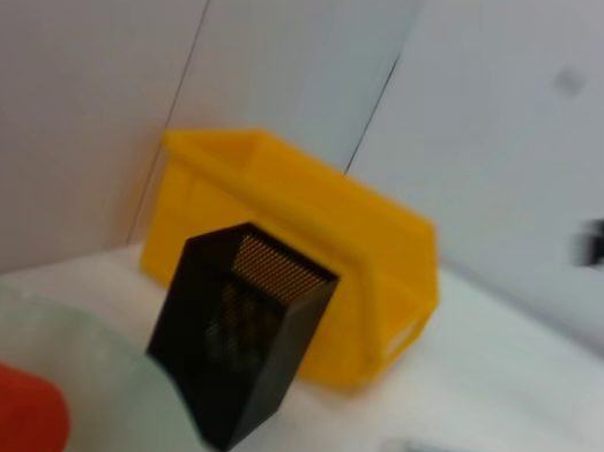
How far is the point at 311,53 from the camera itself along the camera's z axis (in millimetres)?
681

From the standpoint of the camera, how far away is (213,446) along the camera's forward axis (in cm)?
40.8

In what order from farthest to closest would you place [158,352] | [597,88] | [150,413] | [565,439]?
[597,88] → [565,439] → [158,352] → [150,413]

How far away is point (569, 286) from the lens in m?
0.808

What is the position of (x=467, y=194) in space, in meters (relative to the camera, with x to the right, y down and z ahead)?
(0.198, -0.038, 0.848)

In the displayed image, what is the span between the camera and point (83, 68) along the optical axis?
1.469 feet

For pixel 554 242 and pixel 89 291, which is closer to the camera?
pixel 89 291

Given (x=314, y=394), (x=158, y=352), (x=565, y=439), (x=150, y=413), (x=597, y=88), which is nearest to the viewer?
(x=150, y=413)

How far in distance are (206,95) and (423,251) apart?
216mm

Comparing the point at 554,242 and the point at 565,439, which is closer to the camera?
the point at 565,439

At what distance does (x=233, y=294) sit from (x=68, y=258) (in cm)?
20.5

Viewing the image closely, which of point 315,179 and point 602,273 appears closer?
point 315,179

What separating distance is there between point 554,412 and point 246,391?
1.150 ft

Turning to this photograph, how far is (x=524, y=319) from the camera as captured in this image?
31.35 inches

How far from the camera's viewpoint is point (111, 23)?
0.448m

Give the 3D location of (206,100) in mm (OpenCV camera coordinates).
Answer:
(-78, -102, 575)

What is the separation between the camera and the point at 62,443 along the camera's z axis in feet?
1.052

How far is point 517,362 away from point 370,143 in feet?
1.126

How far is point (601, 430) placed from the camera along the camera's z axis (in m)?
0.623

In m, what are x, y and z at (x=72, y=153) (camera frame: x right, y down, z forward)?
(-0.154, -0.048, 0.477)

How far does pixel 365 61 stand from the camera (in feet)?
2.607

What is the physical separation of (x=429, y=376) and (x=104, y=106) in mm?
337

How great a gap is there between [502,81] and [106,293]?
1.721 feet
